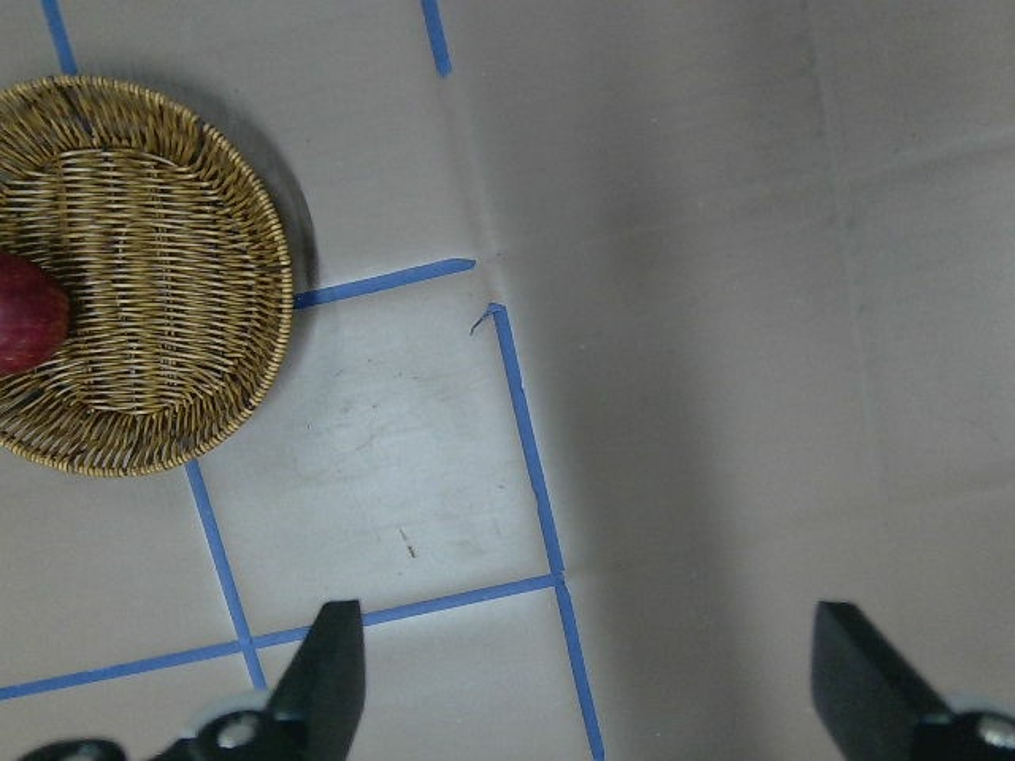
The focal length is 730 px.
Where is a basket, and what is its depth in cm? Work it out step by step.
Pixel: (129, 198)
Edges: (145, 89), (145, 473)
Span in pixels = 473 − 89 = 384 px
Physical span ≈ 23.7 cm
Depth = focal length × physical span / span in pixels = 730 × 23.7 / 384 = 45.1 cm
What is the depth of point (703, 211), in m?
0.487
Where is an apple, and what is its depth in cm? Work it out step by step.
Pixel: (34, 300)
Edges: (34, 265), (34, 367)
Span in pixels = 367 − 265 = 102 px
Physical span ≈ 6.2 cm
Depth = focal length × physical span / span in pixels = 730 × 6.2 / 102 = 44.4 cm
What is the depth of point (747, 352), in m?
0.503
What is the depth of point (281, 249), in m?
0.451
